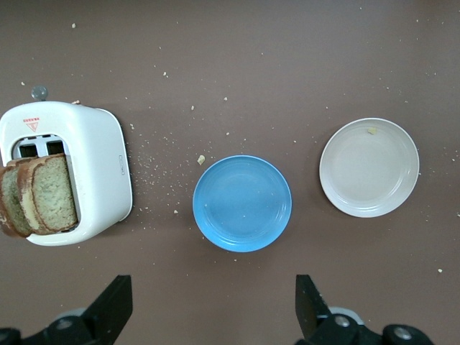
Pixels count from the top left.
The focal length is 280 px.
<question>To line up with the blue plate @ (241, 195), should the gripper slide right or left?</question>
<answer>right</answer>
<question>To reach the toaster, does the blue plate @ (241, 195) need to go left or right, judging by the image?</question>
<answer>left</answer>
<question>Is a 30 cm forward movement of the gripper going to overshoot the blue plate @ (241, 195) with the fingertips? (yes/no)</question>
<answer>no</answer>
